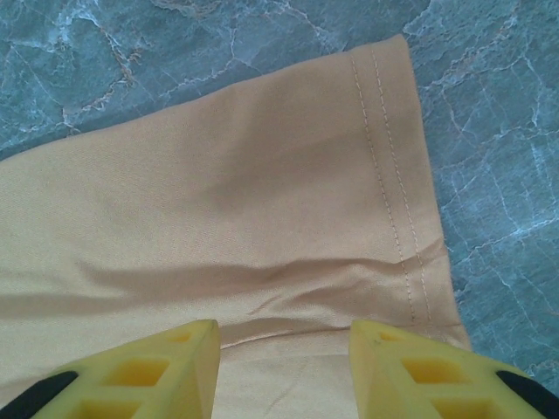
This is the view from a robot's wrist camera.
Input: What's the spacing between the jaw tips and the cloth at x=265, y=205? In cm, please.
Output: About 5.4cm from the cloth at x=265, y=205.
